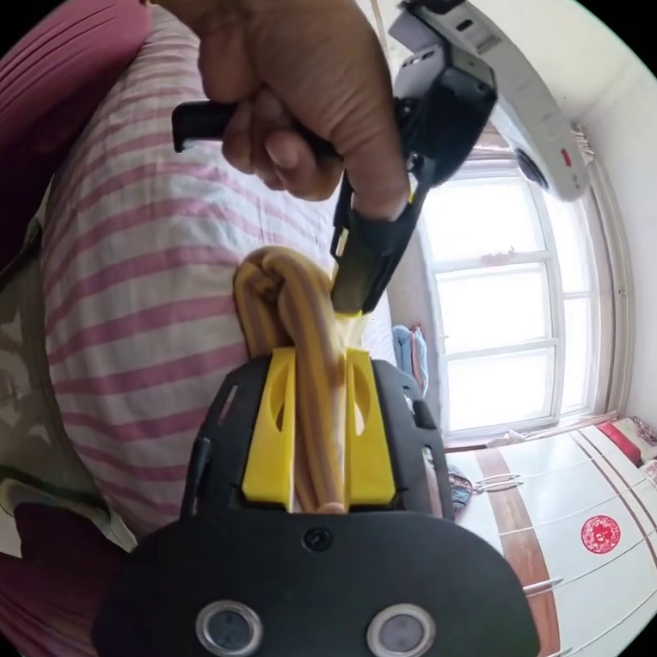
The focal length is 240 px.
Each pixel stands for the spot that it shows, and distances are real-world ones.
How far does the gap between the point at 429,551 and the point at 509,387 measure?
339.4cm

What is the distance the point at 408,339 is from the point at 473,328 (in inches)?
44.43

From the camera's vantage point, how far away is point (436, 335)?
2.667 m

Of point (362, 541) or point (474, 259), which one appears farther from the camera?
point (474, 259)

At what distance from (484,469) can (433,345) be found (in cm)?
146.8

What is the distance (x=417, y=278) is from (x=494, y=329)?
1.150 meters

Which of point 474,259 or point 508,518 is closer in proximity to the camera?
point 508,518

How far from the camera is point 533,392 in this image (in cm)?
232.9

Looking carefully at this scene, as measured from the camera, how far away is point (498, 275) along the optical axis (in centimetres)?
248.4

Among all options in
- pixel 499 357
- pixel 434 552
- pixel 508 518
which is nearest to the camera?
pixel 434 552

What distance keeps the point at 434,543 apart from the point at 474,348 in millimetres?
3156

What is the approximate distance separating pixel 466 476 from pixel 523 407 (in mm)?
1477

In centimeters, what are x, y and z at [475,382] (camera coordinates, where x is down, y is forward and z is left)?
(63.2, 265.4, -184.7)

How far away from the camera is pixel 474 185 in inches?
95.27

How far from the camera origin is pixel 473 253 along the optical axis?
254.1cm

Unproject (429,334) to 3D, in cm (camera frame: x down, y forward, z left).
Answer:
(5.8, 268.0, -118.1)

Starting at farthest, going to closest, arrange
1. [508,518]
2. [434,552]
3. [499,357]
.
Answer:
[499,357], [508,518], [434,552]

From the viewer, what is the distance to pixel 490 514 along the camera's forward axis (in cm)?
116.4

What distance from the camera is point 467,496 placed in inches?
53.99

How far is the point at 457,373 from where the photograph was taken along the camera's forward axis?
2.722 metres

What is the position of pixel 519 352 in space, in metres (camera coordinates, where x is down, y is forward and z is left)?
(0.231, 2.414, -2.354)

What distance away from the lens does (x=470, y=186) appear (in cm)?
244.0

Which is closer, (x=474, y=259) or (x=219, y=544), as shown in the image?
(x=219, y=544)
